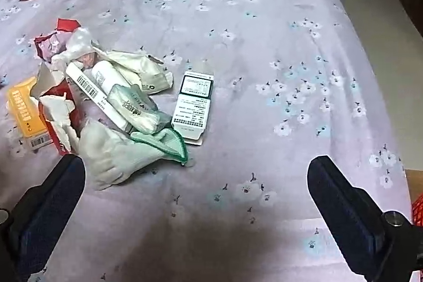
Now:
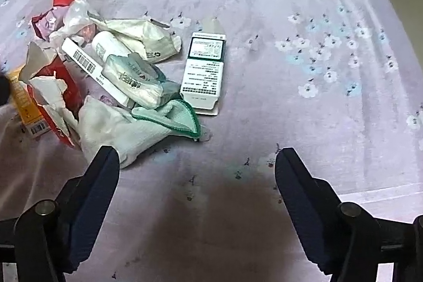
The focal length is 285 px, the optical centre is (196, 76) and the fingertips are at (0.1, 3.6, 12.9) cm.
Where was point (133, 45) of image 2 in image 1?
[129, 76]
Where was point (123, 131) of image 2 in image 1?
[121, 151]
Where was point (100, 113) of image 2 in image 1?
[101, 134]
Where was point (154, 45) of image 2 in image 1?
[149, 79]
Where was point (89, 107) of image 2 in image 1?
[91, 127]
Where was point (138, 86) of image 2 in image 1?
[139, 114]
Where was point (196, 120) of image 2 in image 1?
[184, 147]
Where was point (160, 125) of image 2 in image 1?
[156, 148]
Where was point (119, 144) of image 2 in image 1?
[117, 162]
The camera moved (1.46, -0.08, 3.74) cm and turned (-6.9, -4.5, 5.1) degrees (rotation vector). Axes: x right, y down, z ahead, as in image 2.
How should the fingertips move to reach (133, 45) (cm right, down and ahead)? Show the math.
In image 1: (129, 76)
Lens distortion: small
Without the rotation = (129, 76) rotated by (6.9, 4.5, -5.1) degrees = (151, 47)
Disparity in x = 151 - 133 = 18 px
Pixels from centre = 151 - 196 = -45 px
Depth = (focal length * move right - pixels from centre * move ahead) / disparity = (285 * 1.46 - (-45) * 3.74) / 18 = (416.1 - (-168.3)) / 18 = 584.4 / 18 = 32.5 cm
Right of the camera ≈ -7.3 cm
Down from the camera ≈ -3.6 cm
From the fingertips = (right, down, depth) - fingertips = (-7.3, -3.6, 32.5) - (0.1, 3.6, 12.9) = (-7.4, -7.2, 19.6) cm
Is that point where the fingertips would close? no
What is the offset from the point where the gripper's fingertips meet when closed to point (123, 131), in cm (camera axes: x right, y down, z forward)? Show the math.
In image 1: (121, 151)
Lens distortion: small
Without the rotation = (121, 151) rotated by (6.9, 4.5, -5.1) degrees = (151, 119)
Disparity in x = 151 - 123 = 28 px
Pixels from centre = 151 - 196 = -45 px
Depth = (focal length * move right - pixels from centre * move ahead) / disparity = (285 * 1.46 - (-45) * 3.74) / 28 = (416.1 - (-168.3)) / 28 = 584.4 / 28 = 20.9 cm
Right of the camera ≈ -5.6 cm
Down from the camera ≈ 4.2 cm
From the fingertips = (right, down, depth) - fingertips = (-5.6, 4.2, 20.9) - (0.1, 3.6, 12.9) = (-5.7, 0.6, 8.0) cm
Is that point where the fingertips would close? no
